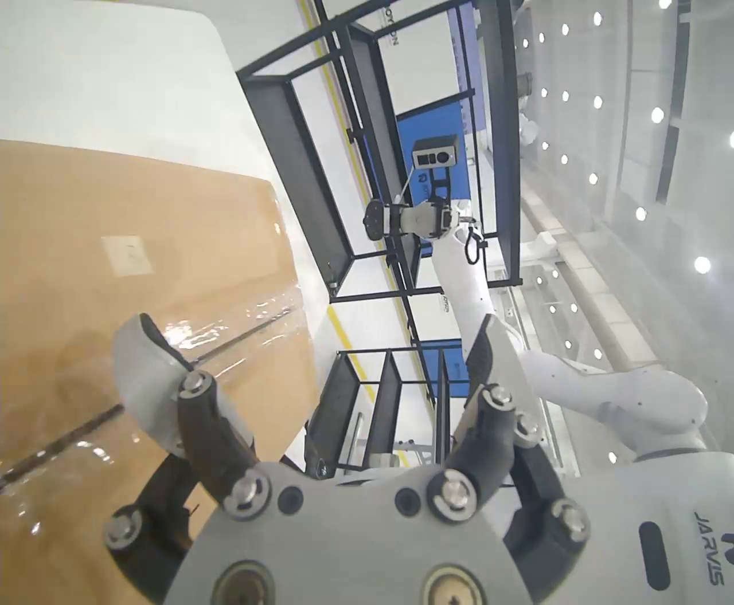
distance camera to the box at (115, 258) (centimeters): 12.7
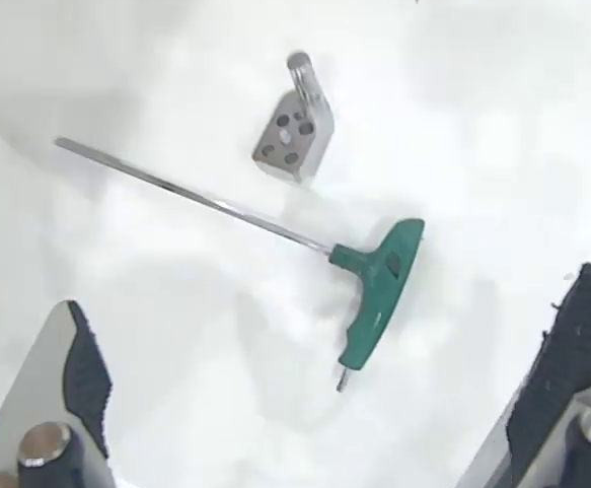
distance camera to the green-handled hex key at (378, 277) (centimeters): 22.0
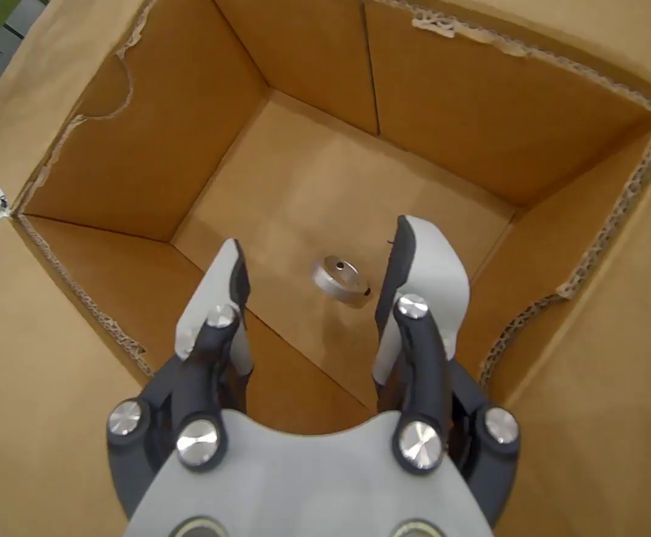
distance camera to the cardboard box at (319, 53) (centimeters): 20.0
